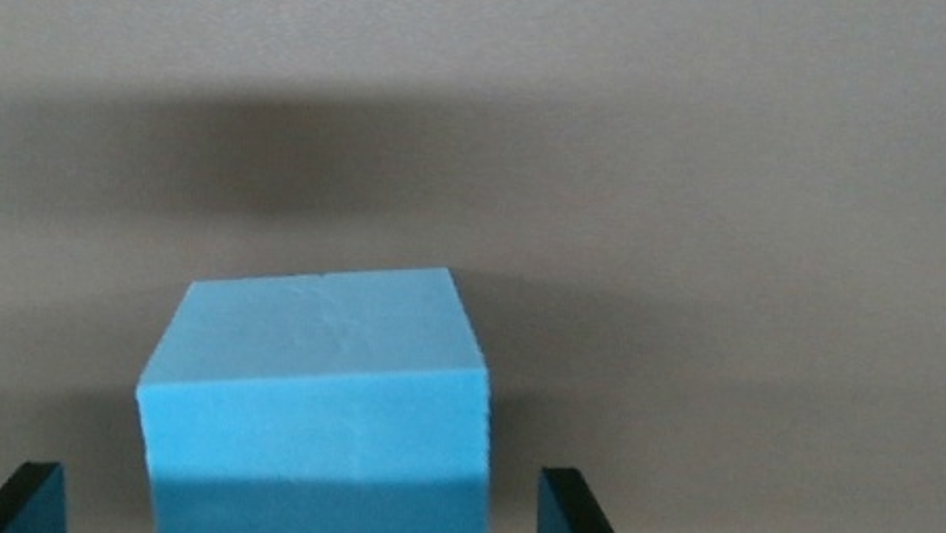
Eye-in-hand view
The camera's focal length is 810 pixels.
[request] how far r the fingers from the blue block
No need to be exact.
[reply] 3 cm
